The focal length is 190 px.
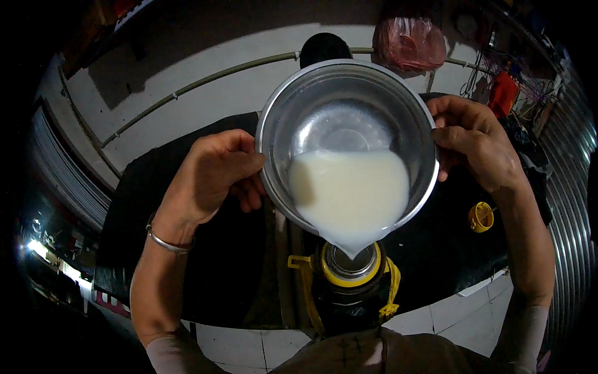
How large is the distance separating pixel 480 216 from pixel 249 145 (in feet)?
1.587

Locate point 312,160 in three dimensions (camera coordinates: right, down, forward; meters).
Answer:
(0.002, -0.043, 0.225)

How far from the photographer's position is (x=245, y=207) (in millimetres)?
183

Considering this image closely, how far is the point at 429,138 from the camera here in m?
0.164

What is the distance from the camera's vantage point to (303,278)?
0.235 meters

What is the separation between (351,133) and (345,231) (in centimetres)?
12.1

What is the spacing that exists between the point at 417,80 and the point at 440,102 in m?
0.837

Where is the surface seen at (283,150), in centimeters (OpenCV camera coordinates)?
(-3.2, -5.3, 21.4)

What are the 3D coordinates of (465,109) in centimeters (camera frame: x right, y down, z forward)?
(14.5, -8.2, 12.4)

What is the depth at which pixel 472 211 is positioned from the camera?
322 mm

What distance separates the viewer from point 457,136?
12.8cm

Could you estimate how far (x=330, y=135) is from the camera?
0.228 metres

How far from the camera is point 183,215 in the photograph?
13.4 cm

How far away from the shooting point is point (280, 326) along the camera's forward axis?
0.306 m

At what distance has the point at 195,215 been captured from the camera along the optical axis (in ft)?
0.461

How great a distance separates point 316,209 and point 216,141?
0.118 metres

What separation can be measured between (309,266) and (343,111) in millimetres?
204
